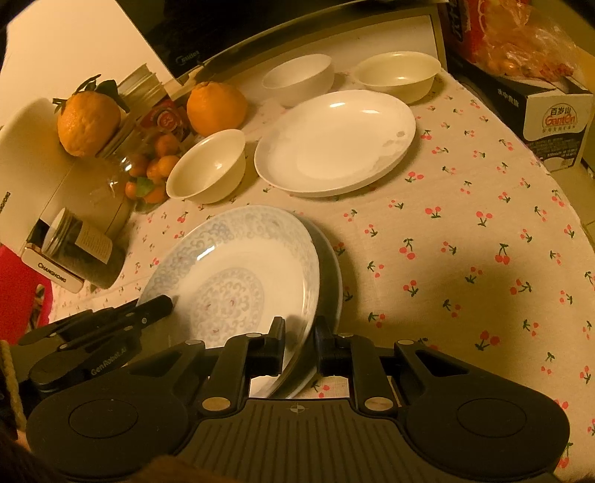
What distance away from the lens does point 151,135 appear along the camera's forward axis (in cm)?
36.2

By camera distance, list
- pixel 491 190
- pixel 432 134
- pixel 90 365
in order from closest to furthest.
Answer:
pixel 90 365
pixel 491 190
pixel 432 134

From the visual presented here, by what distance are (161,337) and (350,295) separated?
0.514 ft

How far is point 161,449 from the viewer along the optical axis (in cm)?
3.9

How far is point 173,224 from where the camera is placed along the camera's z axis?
344 millimetres

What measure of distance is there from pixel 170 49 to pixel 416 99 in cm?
36.9

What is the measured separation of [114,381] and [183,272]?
7.06 inches

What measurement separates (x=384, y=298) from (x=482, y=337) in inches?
3.10

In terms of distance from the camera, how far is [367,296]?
0.664 ft

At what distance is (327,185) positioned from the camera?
0.882ft

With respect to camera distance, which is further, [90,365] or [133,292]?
[133,292]

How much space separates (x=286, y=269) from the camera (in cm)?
18.7

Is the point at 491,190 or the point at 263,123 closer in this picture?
the point at 491,190

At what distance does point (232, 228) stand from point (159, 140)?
0.275 m

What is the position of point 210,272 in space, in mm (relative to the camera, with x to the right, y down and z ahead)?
(-72, 13, 220)

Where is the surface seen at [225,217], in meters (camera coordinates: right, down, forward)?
(-0.059, -0.032, 0.221)

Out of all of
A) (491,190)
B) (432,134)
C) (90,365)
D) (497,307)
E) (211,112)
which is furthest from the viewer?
(211,112)

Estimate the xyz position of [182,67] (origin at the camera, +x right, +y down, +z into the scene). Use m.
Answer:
(-0.186, -0.305, 0.342)

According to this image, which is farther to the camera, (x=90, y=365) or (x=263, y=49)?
(x=263, y=49)

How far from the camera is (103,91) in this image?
0.279m

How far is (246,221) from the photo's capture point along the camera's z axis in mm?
216

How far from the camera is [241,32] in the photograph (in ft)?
1.020

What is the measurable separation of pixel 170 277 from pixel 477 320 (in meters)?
0.244
